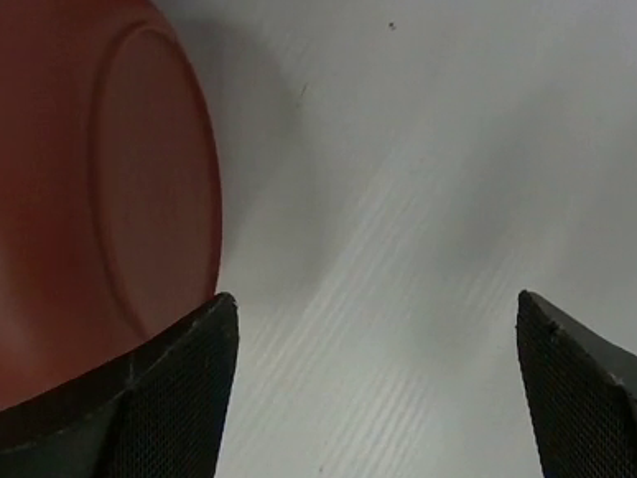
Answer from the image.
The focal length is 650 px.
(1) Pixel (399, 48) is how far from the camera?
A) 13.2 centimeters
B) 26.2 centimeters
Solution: B
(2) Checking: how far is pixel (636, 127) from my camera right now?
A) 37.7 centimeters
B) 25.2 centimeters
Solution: B
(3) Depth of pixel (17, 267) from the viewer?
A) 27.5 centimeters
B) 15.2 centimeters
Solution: B
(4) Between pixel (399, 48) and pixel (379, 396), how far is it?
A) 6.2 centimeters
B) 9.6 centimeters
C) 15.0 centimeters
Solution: C
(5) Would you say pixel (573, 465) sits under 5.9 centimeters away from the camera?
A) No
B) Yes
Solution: A
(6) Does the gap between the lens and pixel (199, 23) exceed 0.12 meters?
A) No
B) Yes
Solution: B
